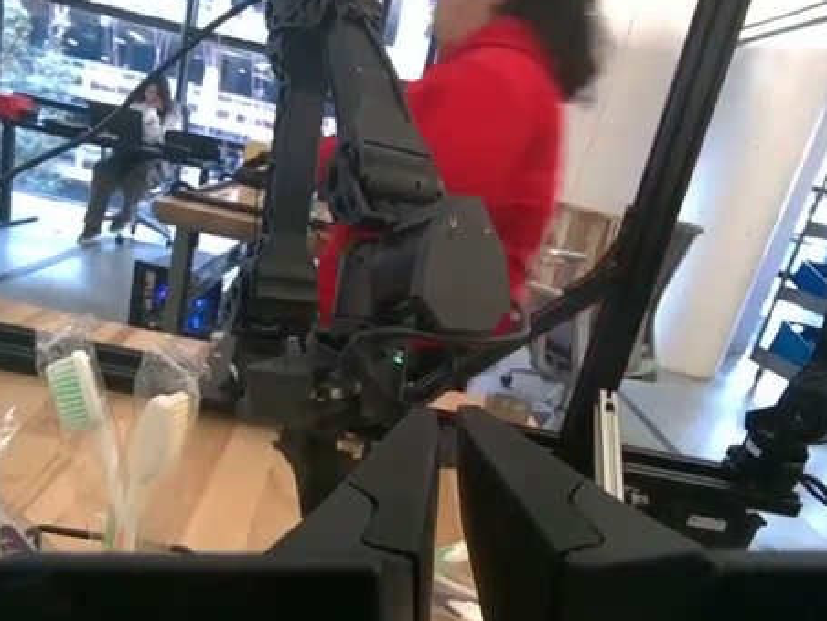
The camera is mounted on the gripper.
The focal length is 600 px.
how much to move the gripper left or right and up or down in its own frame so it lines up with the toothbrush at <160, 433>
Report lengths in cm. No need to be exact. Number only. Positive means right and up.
-10, -6

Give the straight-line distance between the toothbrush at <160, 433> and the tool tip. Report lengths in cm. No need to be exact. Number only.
15

